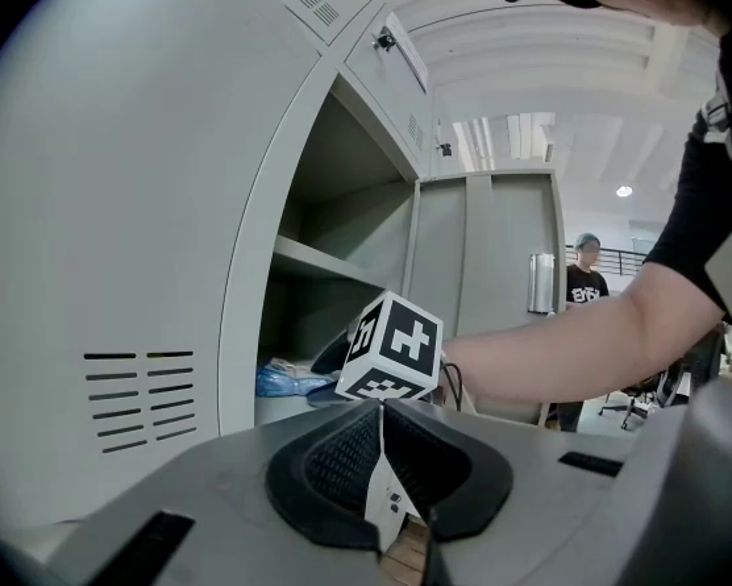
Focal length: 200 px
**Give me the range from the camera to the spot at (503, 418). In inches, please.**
8.9 inches

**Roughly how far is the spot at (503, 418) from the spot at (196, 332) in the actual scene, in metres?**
0.371 metres

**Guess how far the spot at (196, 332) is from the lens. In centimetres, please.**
10.4 centimetres

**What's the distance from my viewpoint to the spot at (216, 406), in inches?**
4.4 inches

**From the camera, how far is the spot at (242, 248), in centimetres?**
12.8 centimetres

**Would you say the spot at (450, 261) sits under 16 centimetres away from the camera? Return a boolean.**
false

